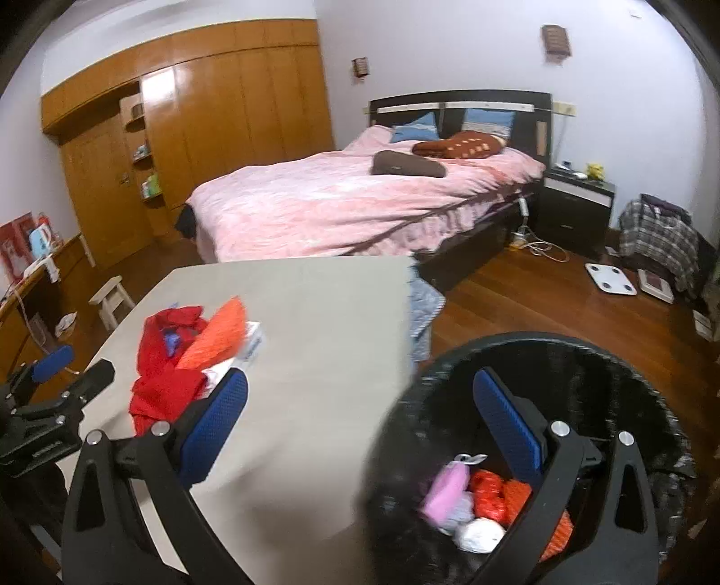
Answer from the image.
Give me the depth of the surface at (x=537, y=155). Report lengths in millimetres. roughly 1480 millimetres
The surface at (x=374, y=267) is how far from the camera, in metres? roughly 0.476 metres
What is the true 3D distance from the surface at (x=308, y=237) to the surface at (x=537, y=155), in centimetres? roughly 179.1 centimetres
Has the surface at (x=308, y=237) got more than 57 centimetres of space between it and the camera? yep
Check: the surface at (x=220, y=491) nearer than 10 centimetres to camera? nope
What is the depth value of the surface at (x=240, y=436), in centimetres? roughly 23.0 centimetres
